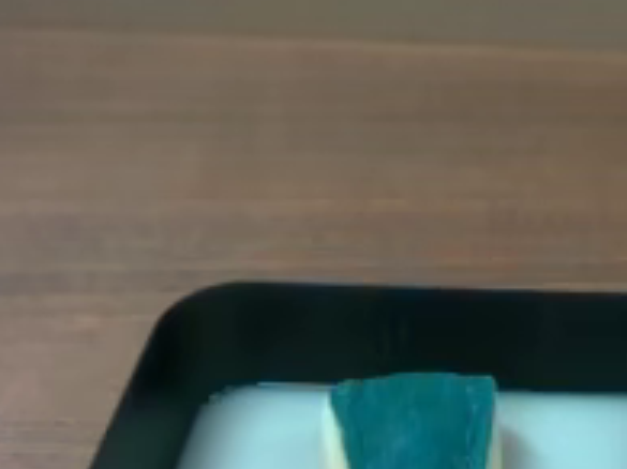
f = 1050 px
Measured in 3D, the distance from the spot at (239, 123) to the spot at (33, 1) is eighteen centimetres.
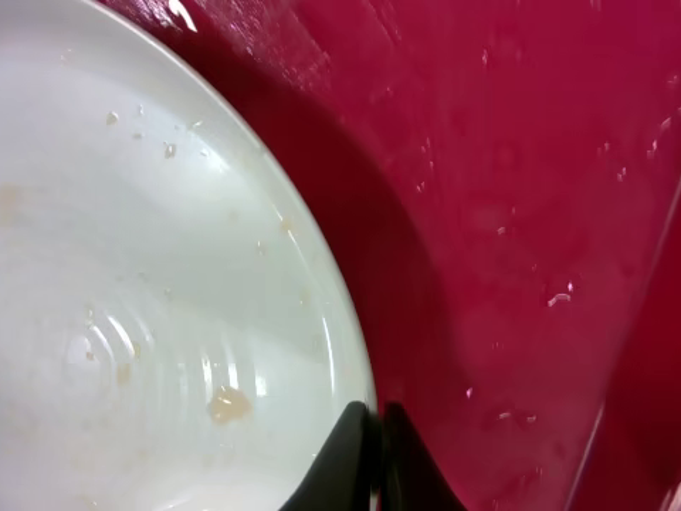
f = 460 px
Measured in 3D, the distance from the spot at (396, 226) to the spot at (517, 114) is three centimetres.
